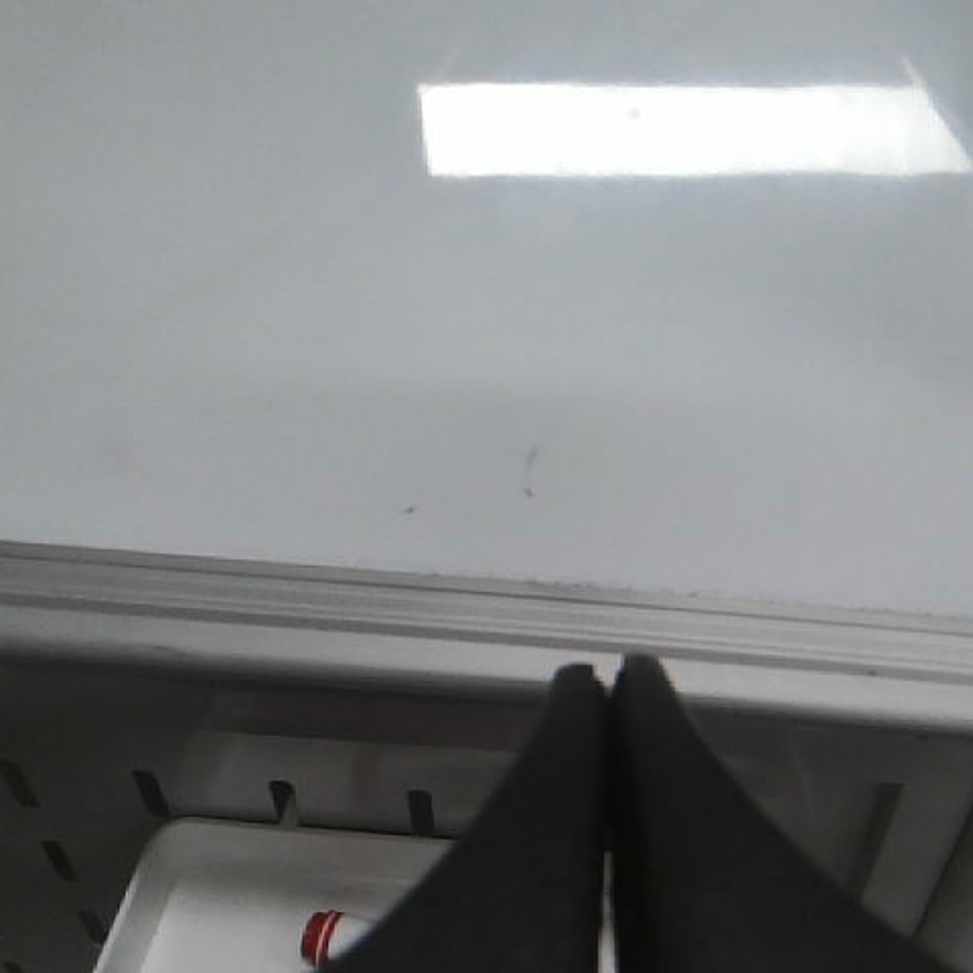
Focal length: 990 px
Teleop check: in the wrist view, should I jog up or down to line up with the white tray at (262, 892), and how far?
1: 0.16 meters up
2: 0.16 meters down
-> 2
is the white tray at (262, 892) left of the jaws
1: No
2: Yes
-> 2
